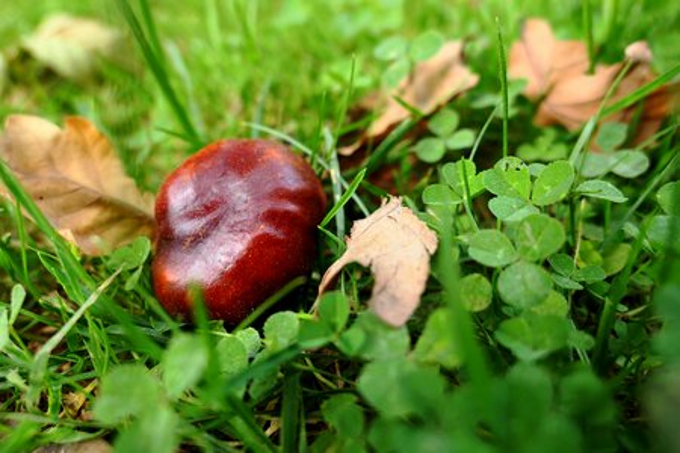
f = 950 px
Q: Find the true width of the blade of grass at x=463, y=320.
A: 0.1 inches
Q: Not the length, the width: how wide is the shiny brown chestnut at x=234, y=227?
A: 1.2 inches
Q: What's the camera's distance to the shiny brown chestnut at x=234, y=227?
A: 6.8 inches
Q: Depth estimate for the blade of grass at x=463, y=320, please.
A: 5.3 inches
